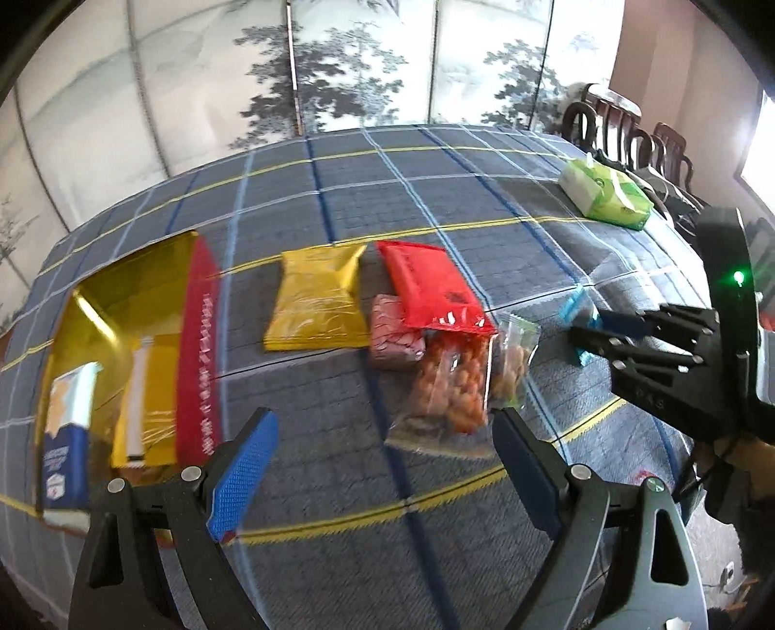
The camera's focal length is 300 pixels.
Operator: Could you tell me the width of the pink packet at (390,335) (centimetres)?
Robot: around 3.0 centimetres
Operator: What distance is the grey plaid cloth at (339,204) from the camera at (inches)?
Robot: around 12.0 inches
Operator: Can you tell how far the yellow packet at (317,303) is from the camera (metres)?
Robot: around 0.204 metres
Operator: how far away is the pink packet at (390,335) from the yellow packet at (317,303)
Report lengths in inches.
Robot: around 2.4 inches
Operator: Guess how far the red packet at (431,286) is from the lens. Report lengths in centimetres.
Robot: around 19.7 centimetres
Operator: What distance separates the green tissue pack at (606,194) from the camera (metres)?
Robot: around 0.288 metres
